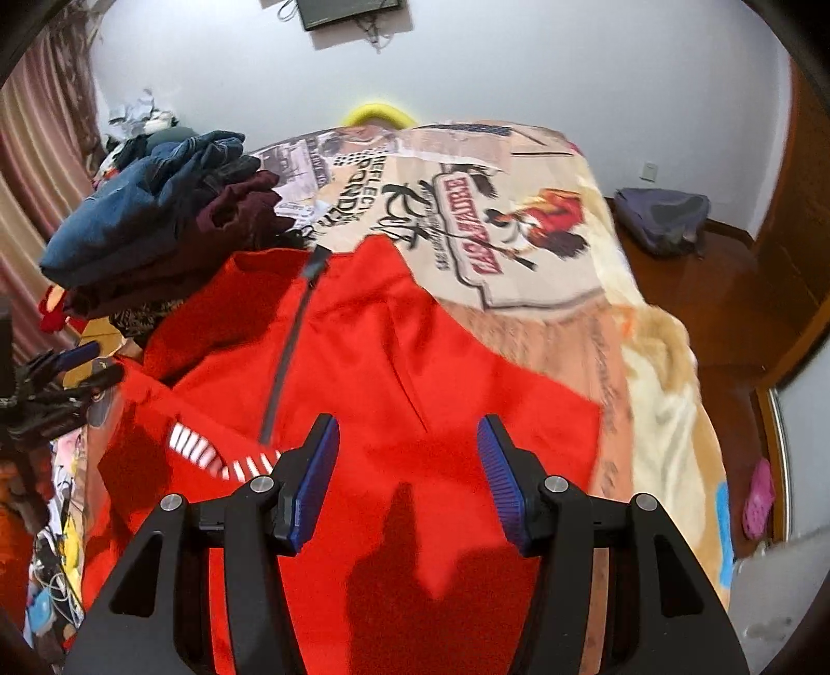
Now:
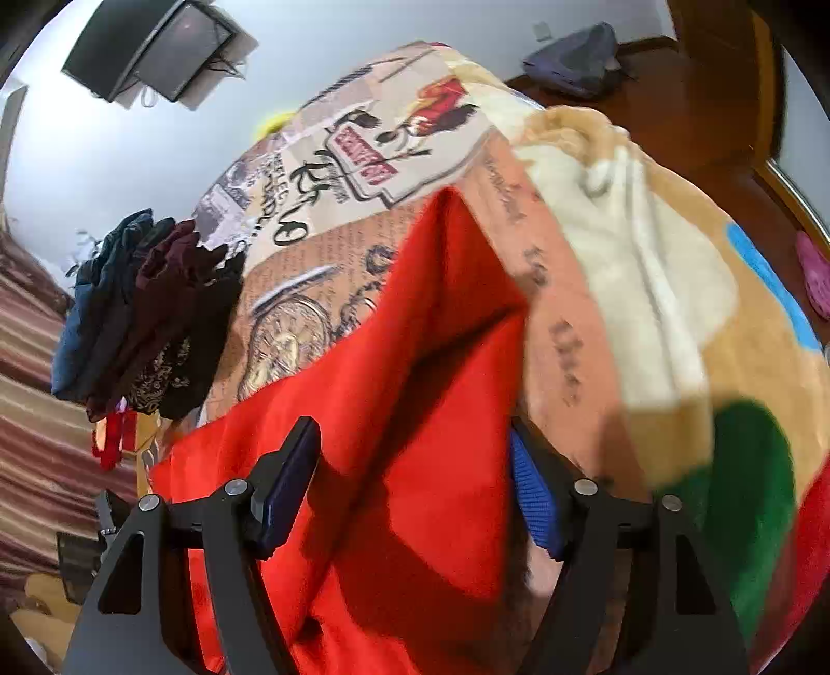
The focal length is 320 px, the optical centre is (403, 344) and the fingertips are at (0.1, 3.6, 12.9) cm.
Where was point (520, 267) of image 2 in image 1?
[599, 477]
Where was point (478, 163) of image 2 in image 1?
[586, 330]
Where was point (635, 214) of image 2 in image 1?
[675, 456]
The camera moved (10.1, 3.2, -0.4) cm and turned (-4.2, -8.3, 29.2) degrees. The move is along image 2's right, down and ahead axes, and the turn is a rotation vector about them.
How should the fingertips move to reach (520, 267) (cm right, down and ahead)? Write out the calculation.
Same point in image 1: (599, 477)
Lens distortion: too large to triangulate
Depth ≈ 14.1 cm
Right of the camera ≈ 5.5 cm
Down from the camera ≈ -3.7 cm
Offset = (right, down, depth) − fingertips = (5.5, -3.7, 14.1) − (0.1, 3.6, 12.9) = (5.4, -7.3, 1.2) cm
Would closing now pinch that exact spot? no
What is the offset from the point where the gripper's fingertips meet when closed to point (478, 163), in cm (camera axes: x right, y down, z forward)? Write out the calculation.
Same point in image 1: (586, 330)
Lens distortion: too large to triangulate
Depth ≈ 22.8 cm
Right of the camera ≈ 6.2 cm
Down from the camera ≈ -14.9 cm
Offset = (right, down, depth) − fingertips = (6.2, -14.9, 22.8) − (0.1, 3.6, 12.9) = (6.1, -18.5, 9.9) cm
Would closing now pinch that exact spot? no
